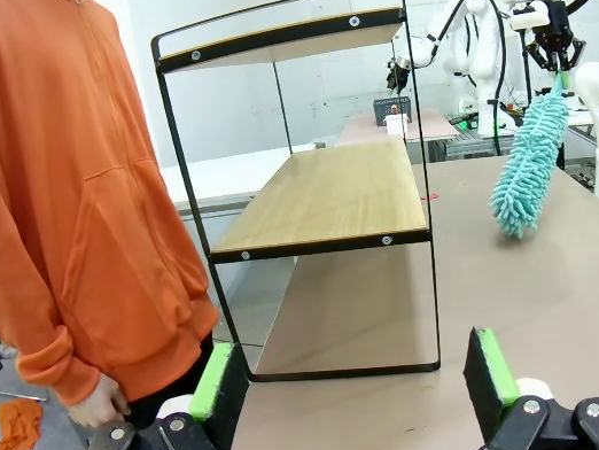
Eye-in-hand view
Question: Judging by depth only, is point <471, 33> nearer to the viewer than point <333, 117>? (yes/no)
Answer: Yes

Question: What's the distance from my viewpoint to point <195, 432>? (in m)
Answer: 0.090

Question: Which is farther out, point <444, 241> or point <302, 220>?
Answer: point <444, 241>

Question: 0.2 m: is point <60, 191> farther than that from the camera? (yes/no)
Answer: Yes

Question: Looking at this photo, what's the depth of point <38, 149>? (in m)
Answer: 0.451

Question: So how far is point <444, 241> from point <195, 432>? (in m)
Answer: 0.624

